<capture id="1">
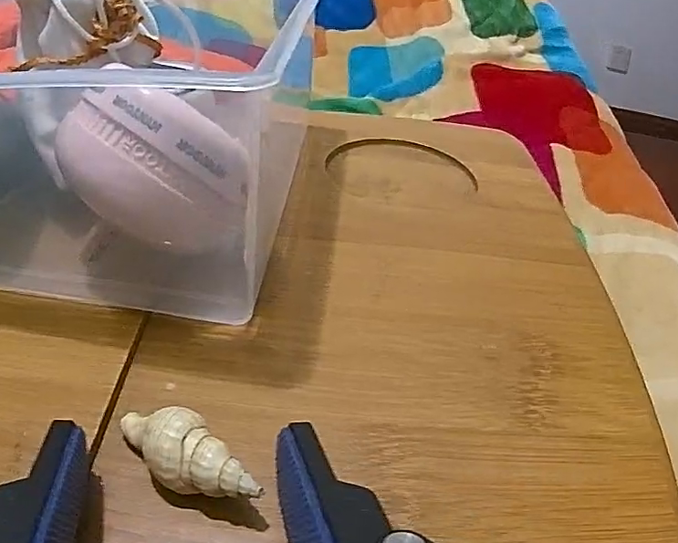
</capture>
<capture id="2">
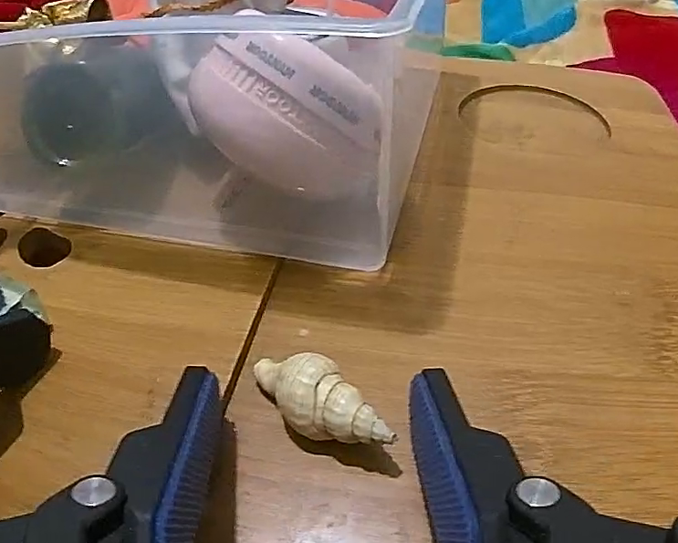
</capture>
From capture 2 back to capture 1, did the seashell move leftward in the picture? yes
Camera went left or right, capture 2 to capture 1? right
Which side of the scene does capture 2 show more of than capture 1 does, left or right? left
